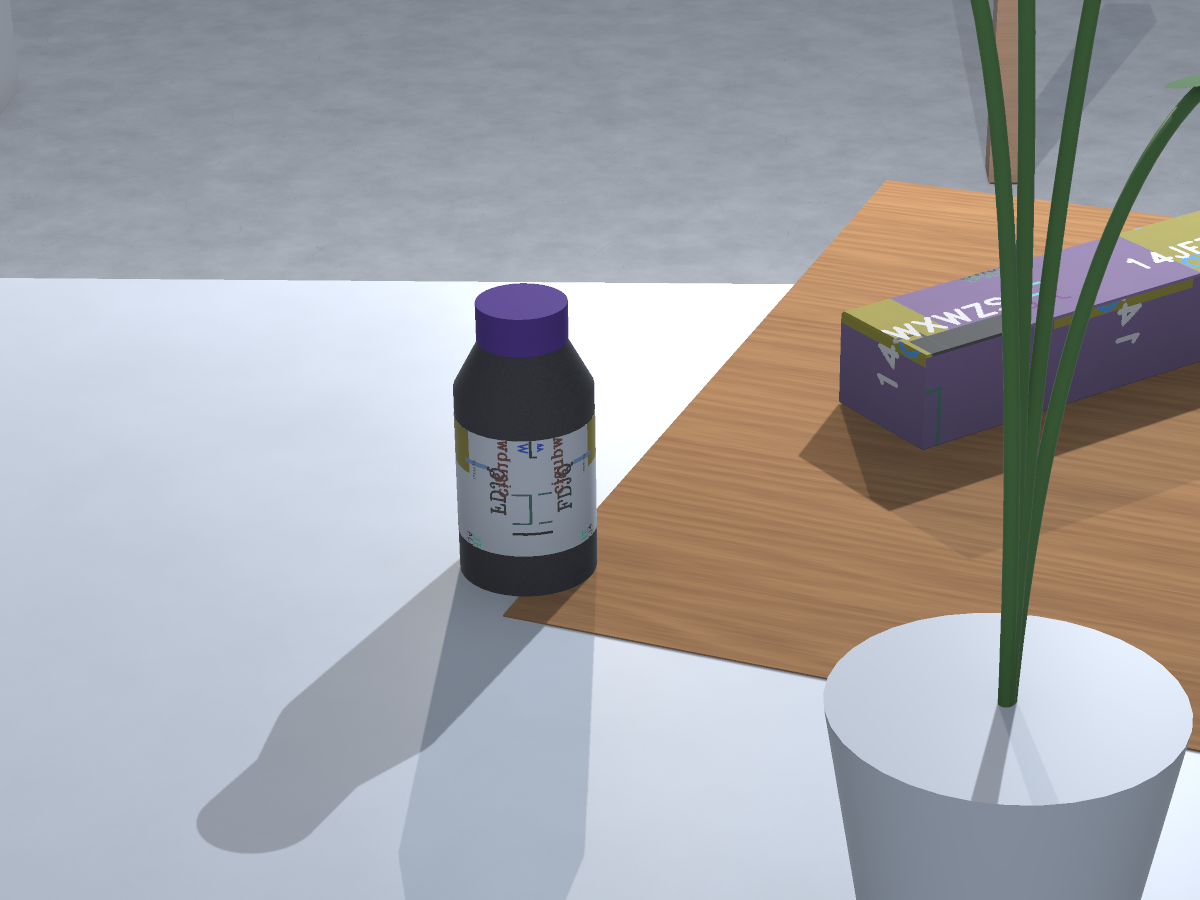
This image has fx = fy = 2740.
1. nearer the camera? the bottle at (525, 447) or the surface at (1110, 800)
The surface at (1110, 800)
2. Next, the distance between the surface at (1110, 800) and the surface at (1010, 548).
2.5 inches
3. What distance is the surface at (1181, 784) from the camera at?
31.5 inches
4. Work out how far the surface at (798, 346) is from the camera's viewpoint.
42.6 inches
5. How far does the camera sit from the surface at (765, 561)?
36.3 inches
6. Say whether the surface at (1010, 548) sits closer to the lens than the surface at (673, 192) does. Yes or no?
Yes
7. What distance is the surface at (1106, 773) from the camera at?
25.8 inches
